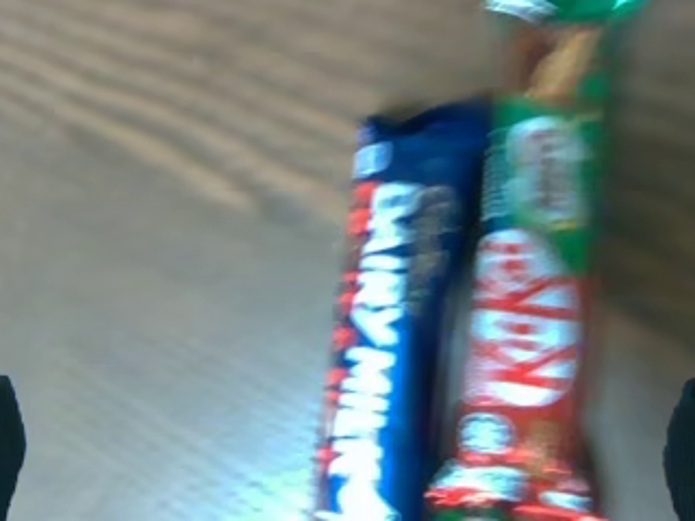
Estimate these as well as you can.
1. Fingertips: closer than 20 cm to the blue-wrapped chocolate bar at pixel [389, 315]? (Y/N)
Y
